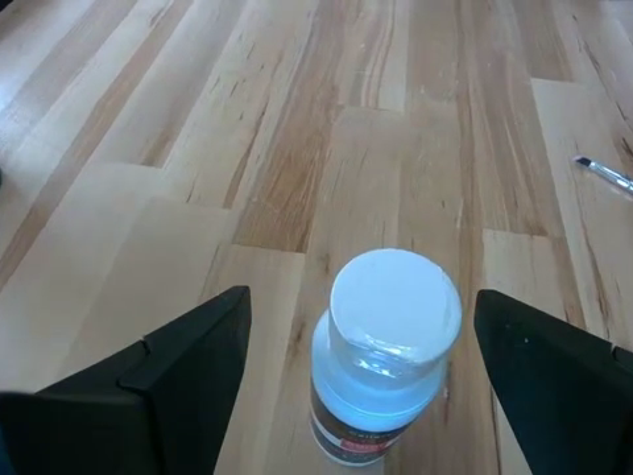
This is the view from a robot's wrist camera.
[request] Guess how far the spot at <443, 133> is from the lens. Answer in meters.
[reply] Maybe 0.264 meters.
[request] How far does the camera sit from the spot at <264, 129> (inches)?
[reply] Around 10.4 inches.
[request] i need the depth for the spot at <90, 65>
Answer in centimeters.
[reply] 30.1 centimeters.
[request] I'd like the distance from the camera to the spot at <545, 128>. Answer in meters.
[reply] Roughly 0.269 meters.
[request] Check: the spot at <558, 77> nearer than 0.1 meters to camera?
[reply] no
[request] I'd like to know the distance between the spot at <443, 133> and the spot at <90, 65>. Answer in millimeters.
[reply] Around 247 millimeters, point to point.
